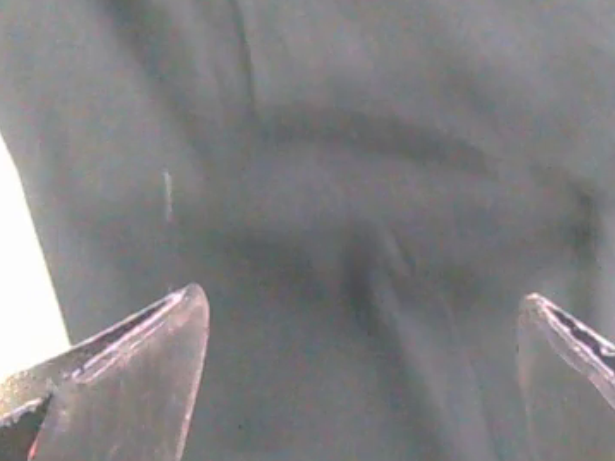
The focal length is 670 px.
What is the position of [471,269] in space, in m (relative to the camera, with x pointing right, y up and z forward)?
(0.058, -0.014, 0.233)

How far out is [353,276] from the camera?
0.736ft

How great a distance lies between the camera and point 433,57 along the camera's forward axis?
0.223 meters

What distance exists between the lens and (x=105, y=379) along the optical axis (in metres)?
0.101

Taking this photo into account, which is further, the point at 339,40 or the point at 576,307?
the point at 576,307

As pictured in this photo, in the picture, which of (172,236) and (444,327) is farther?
(444,327)

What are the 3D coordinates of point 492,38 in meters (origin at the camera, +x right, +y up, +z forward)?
(0.064, 0.066, 0.227)

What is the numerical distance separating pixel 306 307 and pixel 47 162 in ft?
0.292

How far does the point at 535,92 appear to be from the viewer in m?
0.232

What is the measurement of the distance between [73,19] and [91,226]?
60mm

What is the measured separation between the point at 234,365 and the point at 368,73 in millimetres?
104

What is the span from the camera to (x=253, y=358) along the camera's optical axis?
0.220 metres

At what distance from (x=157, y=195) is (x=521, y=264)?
0.127m

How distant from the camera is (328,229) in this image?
22.1 cm

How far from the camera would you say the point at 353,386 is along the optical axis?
0.228m

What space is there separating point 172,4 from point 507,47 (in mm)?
112

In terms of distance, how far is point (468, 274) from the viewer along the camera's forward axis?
23.3cm

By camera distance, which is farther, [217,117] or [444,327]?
[444,327]

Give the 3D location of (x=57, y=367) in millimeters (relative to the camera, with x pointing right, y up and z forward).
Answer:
(-36, -20, 103)

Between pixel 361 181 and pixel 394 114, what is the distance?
0.025m

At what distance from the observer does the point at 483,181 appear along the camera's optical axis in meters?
0.231
